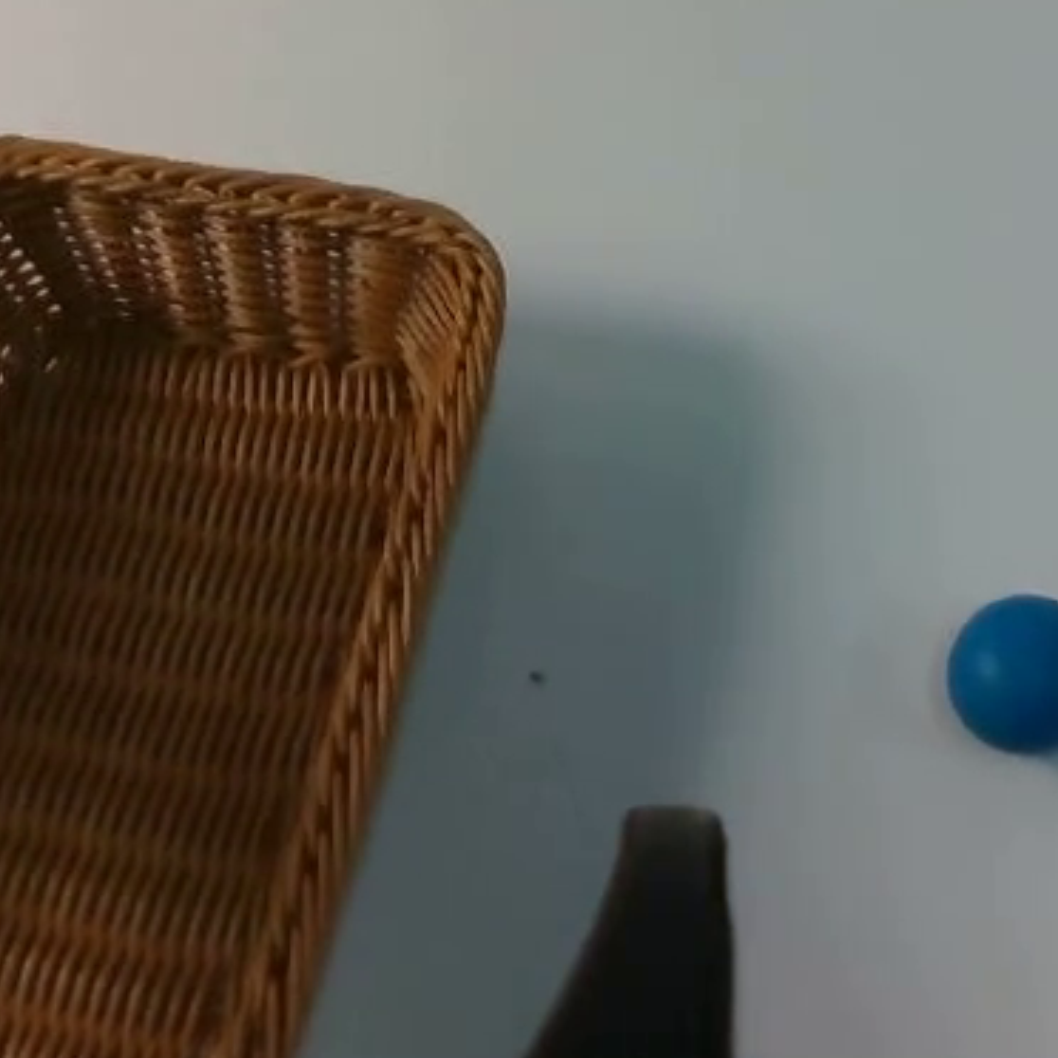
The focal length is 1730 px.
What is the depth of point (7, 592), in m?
0.549
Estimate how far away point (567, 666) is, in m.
0.528
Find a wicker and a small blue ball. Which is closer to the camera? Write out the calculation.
Wicker: pixel (120, 445), depth ≈ 57.1 cm
Small blue ball: pixel (1030, 666), depth ≈ 47.1 cm
Compare the depths: 47.1 < 57.1
Closer: small blue ball
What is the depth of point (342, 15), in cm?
66.3
